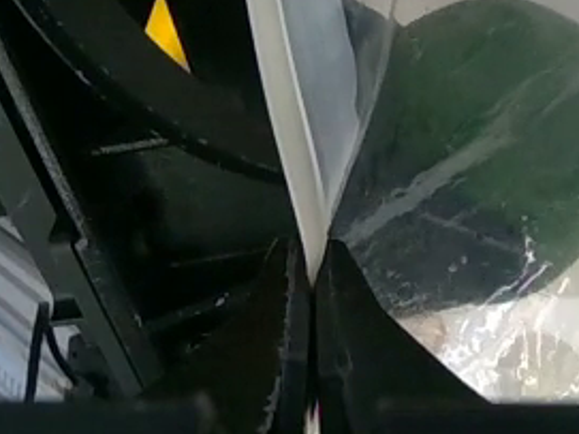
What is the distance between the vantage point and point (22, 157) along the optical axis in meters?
0.15

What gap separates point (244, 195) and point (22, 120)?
4.3cm

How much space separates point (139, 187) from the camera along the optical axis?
16.2 cm

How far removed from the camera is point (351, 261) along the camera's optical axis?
0.426 feet

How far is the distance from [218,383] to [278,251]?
0.172 feet

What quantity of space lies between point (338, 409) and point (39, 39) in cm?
9.4

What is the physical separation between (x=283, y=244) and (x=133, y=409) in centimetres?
10.6

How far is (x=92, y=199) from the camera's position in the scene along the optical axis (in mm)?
156

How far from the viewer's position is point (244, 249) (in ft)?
0.56

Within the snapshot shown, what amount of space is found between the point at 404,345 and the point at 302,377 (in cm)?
1.3

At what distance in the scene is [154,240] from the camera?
170mm

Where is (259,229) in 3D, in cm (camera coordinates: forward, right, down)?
(16.8, -0.6, 0.2)

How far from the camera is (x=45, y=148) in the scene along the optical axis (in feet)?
0.48

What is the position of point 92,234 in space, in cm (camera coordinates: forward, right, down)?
(15.6, -3.6, 0.3)

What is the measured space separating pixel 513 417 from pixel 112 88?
11.3 centimetres

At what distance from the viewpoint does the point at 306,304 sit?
0.369 feet

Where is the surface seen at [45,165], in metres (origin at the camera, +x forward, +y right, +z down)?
(0.149, -0.043, -0.009)

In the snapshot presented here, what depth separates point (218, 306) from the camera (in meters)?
0.17
